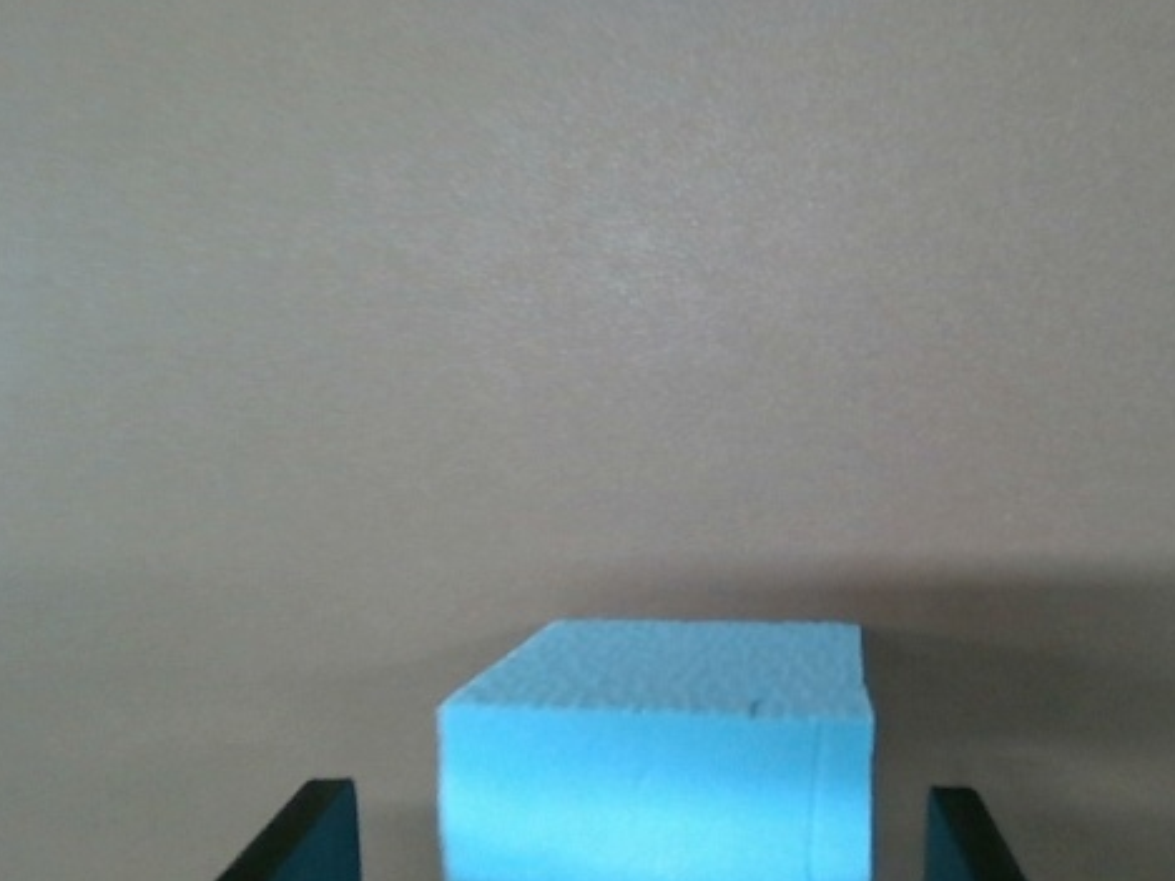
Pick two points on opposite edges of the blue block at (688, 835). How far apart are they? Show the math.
Real size: about 5.7 cm
Opposite edges: (443, 835), (869, 835)
Size in the image = 869 - 443 = 426 px
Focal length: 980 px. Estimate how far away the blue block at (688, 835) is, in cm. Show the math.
Distance from the camera = focal length * real size / size in the image = 980 * 5.7 / 426 = 13.1 cm
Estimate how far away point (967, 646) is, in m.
0.177
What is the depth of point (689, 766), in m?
0.127
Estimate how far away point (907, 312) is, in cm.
17.7
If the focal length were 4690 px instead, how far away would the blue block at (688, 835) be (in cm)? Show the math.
Distance from the camera = focal length * real size / size in the image = 4690 * 5.7 / 426 = 62.8 cm
